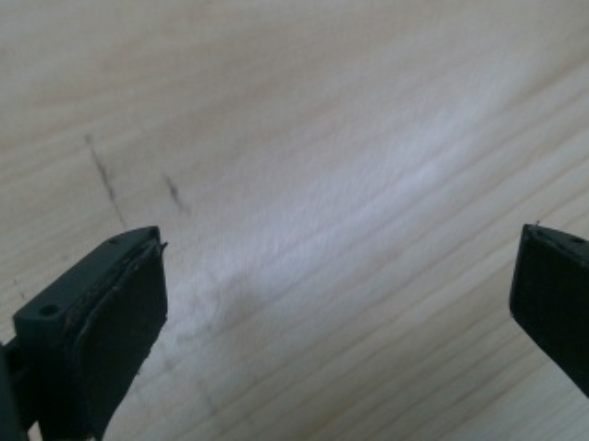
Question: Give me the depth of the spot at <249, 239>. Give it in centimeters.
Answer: It's 14.1 centimeters away.

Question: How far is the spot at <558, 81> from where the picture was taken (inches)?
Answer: Estimated at 5.9 inches.

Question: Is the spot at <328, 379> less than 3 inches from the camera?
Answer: No.

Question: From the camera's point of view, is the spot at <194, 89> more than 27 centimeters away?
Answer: No.

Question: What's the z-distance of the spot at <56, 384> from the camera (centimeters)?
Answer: 6.1 centimeters, roughly.

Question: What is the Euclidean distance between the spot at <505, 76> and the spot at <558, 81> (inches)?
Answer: It comes to 0.8 inches.

